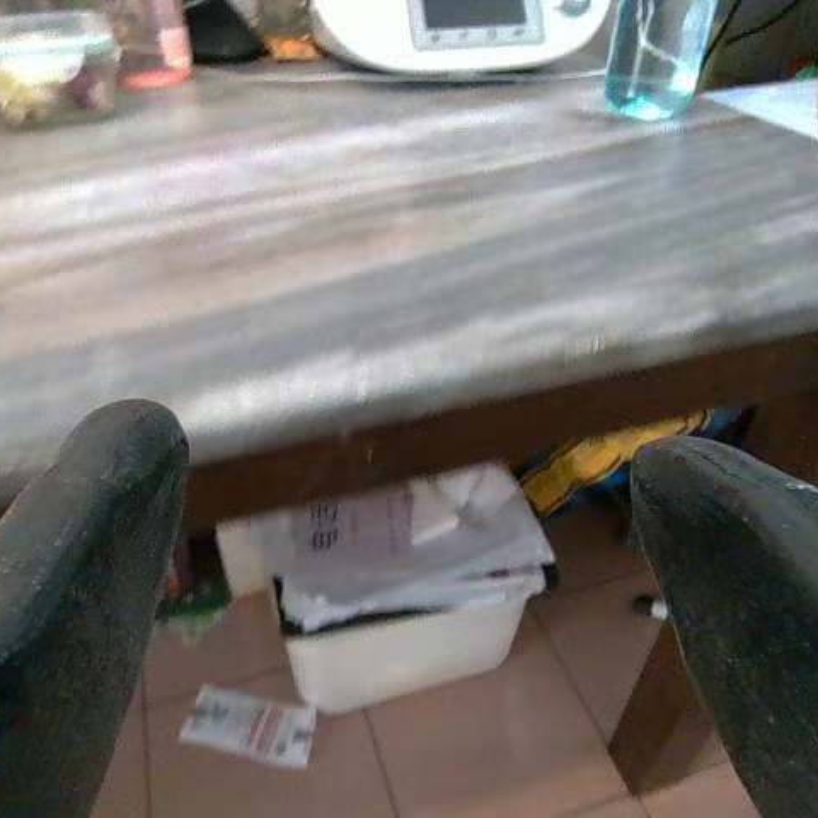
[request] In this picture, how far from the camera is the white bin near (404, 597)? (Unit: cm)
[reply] approximately 73.2 cm
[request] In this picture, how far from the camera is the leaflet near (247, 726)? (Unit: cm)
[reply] approximately 84.8 cm
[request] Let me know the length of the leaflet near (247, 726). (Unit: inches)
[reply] approximately 6.1 in
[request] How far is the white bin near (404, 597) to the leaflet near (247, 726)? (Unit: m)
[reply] approximately 0.291 m
